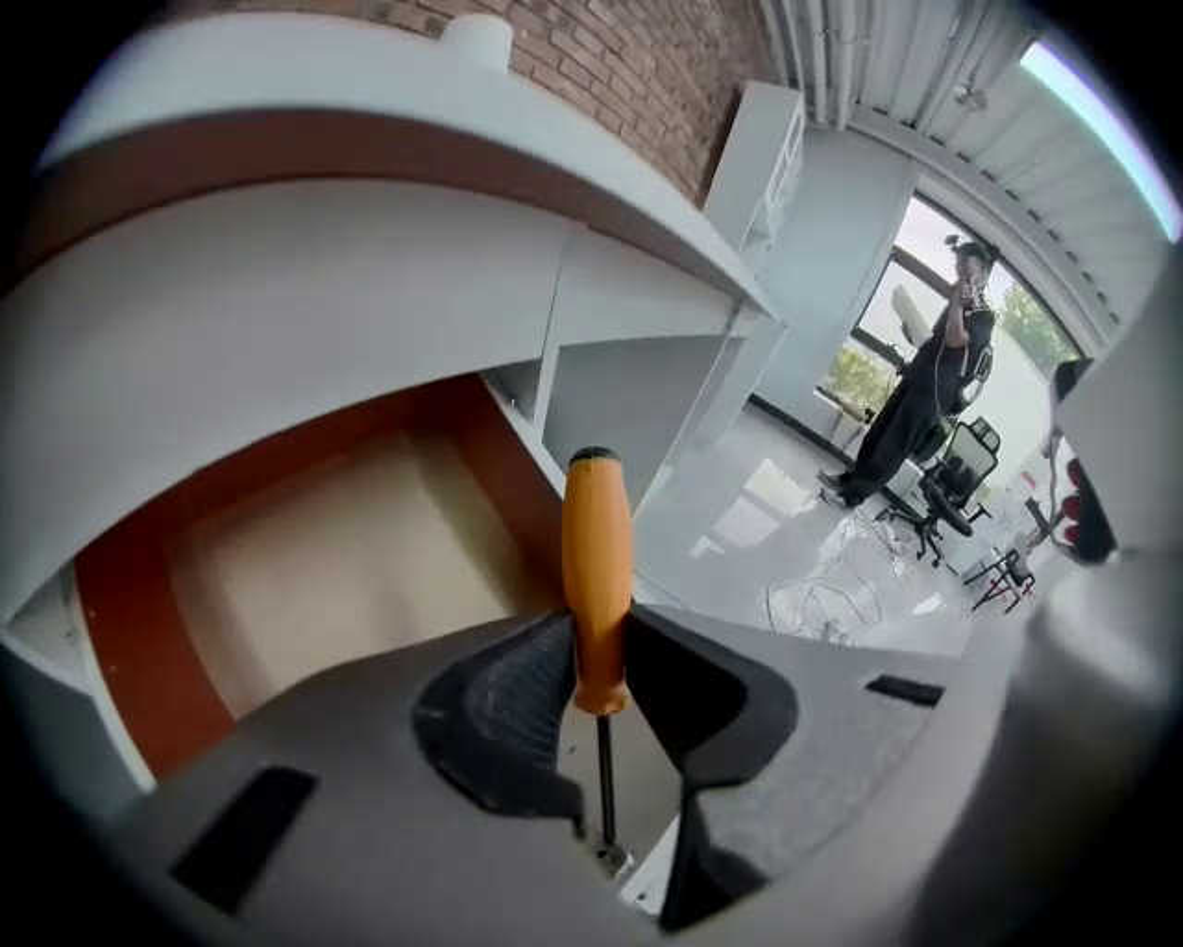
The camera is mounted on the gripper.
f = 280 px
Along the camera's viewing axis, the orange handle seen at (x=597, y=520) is 4.0 in out.
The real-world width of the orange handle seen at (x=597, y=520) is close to 1.0 in.
